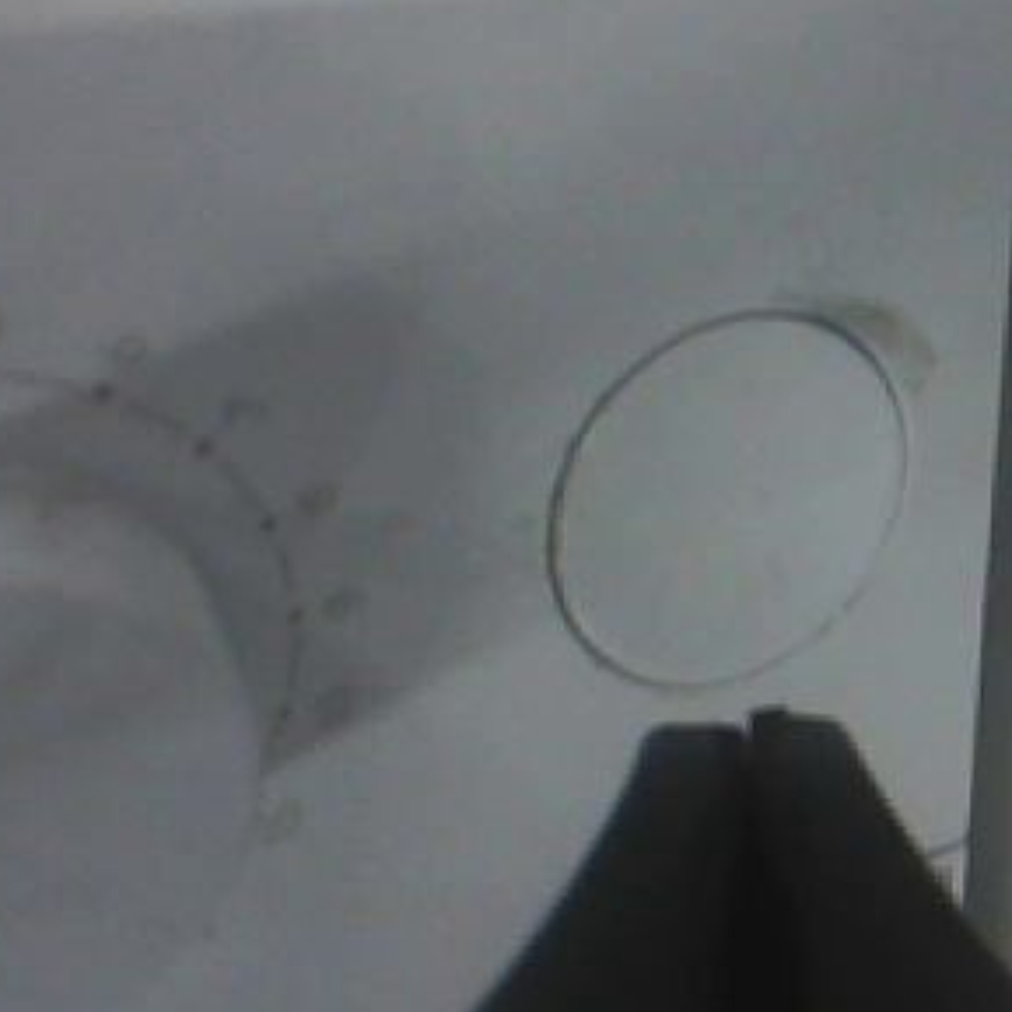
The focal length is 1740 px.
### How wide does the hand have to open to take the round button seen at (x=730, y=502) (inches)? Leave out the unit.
1.4

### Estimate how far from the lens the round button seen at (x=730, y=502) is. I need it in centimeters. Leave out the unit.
15.2

